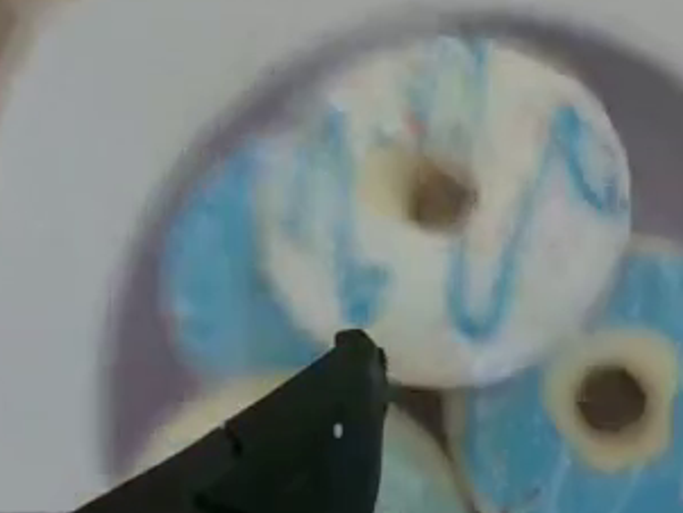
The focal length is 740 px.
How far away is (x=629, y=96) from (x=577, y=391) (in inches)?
3.38

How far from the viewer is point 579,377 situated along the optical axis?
0.16 m

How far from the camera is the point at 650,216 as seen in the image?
18.4 cm

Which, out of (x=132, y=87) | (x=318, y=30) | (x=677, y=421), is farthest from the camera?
(x=132, y=87)

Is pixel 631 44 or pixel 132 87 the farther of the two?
pixel 132 87

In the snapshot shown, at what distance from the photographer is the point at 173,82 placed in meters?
0.25

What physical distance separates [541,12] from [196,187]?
11.9cm

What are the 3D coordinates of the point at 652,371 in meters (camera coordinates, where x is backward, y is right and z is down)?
(-0.151, 0.067, 0.025)

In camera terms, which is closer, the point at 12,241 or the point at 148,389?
the point at 148,389

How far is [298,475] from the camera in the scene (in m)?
0.07

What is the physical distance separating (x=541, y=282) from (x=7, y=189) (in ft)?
0.65

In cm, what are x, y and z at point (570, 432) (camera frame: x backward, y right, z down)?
(-15.5, 5.0, 3.8)

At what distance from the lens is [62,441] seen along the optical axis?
0.25 meters

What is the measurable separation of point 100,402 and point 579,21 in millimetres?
185

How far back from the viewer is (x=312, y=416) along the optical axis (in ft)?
0.26

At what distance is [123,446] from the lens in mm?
240

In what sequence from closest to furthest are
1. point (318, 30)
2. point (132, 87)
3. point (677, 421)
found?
point (677, 421)
point (318, 30)
point (132, 87)

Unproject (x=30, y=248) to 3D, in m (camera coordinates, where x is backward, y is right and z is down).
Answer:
(-0.266, -0.101, -0.003)

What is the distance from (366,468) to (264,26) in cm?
18.0

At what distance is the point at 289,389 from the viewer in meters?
0.09

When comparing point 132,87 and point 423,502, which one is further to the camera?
point 132,87

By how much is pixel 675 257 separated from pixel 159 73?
0.18m

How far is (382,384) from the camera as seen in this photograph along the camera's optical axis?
0.334 ft
